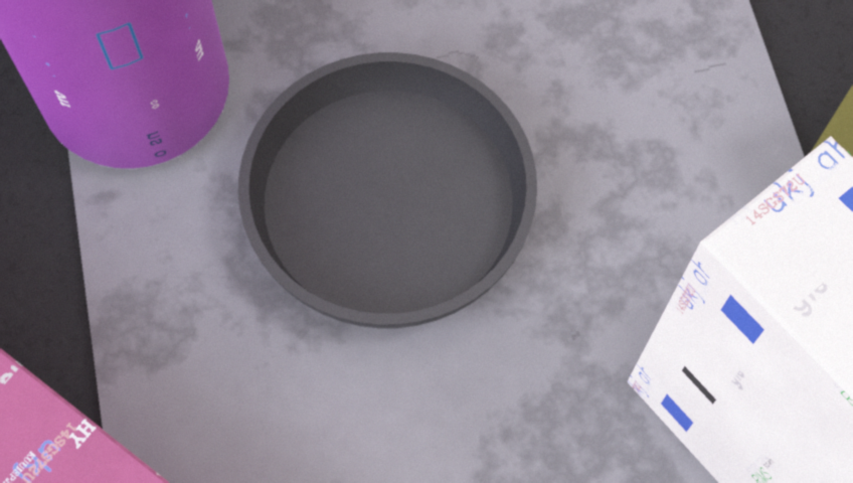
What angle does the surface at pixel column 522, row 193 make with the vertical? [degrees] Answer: Approx. 13°.
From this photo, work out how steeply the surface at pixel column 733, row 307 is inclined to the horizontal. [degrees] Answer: Approx. 90°.
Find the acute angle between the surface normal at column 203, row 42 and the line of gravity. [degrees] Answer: Approx. 90°.
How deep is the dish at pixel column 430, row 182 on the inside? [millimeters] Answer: Approx. 11 mm.
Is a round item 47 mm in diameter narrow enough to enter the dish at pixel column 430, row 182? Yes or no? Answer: Yes.
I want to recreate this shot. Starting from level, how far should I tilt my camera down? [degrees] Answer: Approx. 68°.
